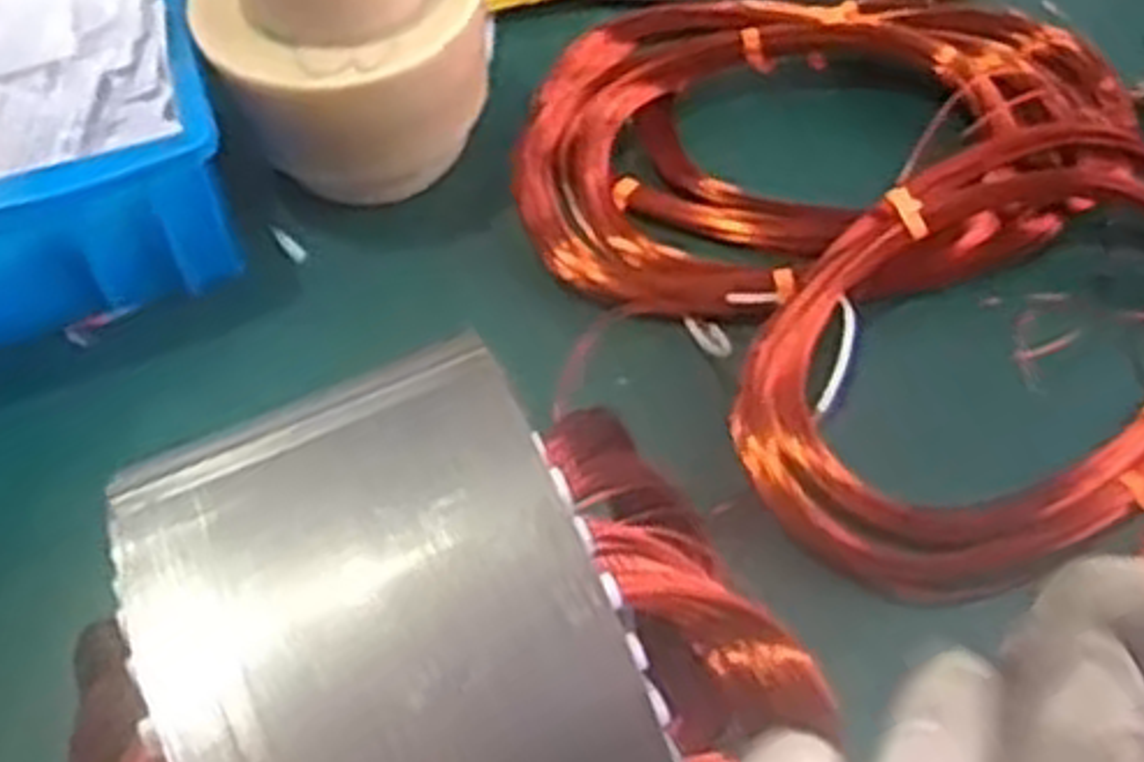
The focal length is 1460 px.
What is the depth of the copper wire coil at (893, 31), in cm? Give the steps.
Edge pixels: (513, 161), (1139, 134)
Real size ≈ 25.9 cm
Size in the image = √((1139 - 513)² + (161 - 134)²) = 627 px
Depth = focal length · real size / size in the image = 1460 · 25.9 / 627 = 60.3 cm
